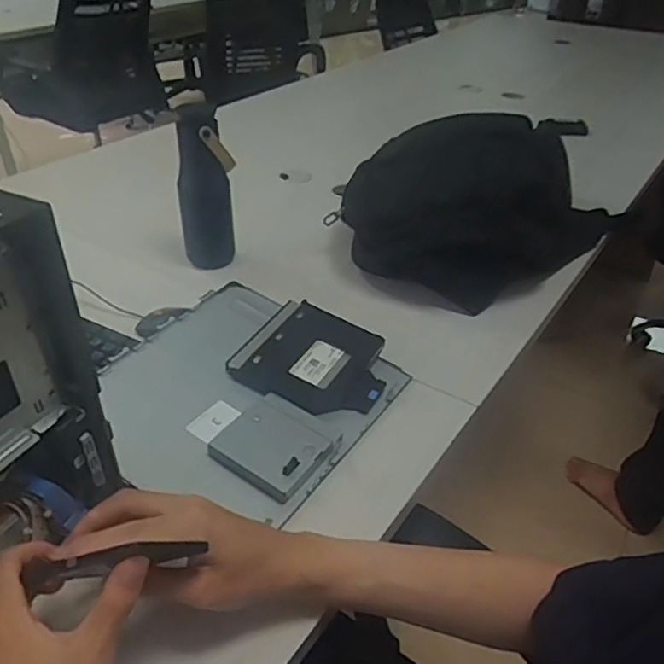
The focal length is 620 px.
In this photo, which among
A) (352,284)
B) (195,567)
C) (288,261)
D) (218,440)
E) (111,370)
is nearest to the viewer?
(195,567)

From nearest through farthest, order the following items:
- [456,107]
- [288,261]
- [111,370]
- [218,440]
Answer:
1. [218,440]
2. [111,370]
3. [288,261]
4. [456,107]

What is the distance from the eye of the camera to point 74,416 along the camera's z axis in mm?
474

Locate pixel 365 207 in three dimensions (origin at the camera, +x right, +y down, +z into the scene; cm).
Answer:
(4.4, -16.1, 80.1)

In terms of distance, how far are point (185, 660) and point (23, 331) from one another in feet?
0.866

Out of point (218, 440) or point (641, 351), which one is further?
point (641, 351)

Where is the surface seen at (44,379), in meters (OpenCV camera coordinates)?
(-0.212, 0.035, 0.455)

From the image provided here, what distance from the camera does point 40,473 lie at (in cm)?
48.6

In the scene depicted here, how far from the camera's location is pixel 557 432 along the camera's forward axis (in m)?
1.677

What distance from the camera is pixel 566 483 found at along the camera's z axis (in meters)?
1.565

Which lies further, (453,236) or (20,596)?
(453,236)

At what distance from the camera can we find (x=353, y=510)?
598 mm

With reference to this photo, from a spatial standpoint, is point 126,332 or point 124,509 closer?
point 124,509

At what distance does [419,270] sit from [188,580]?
0.517m

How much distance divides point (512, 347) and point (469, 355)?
5.7 centimetres

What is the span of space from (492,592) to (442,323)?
0.392 m

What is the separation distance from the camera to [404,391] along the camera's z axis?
2.216ft

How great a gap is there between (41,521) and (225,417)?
202 millimetres

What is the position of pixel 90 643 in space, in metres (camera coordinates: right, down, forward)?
(-0.136, 0.176, 0.347)

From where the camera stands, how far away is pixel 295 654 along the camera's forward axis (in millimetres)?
466

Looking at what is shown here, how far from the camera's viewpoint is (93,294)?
801 mm

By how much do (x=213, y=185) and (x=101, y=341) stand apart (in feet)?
0.887

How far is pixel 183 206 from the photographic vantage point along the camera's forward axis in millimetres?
855
